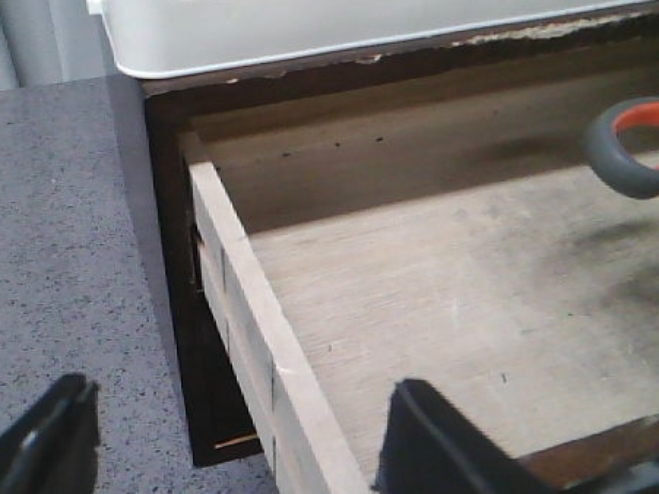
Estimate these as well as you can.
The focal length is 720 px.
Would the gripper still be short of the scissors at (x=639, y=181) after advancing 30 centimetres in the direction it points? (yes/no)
No
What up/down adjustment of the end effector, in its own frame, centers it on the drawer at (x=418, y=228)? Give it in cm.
Shift 4 centimetres down.
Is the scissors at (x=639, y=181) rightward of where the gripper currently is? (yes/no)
Yes
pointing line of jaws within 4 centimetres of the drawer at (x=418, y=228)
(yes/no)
No
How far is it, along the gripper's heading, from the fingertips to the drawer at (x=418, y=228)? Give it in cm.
Around 20 centimetres to go.
